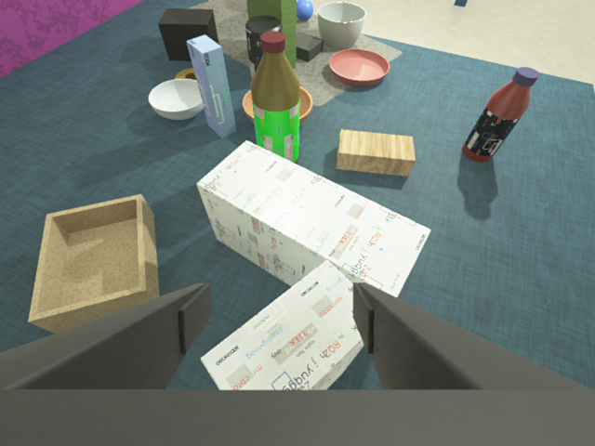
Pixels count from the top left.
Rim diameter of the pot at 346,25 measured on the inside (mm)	113 millimeters
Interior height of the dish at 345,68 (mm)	17 millimeters
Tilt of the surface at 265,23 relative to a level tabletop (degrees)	0 deg
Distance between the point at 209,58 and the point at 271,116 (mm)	138 millimeters
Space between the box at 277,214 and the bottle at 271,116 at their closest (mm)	63 millimeters
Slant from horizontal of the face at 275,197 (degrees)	0 deg
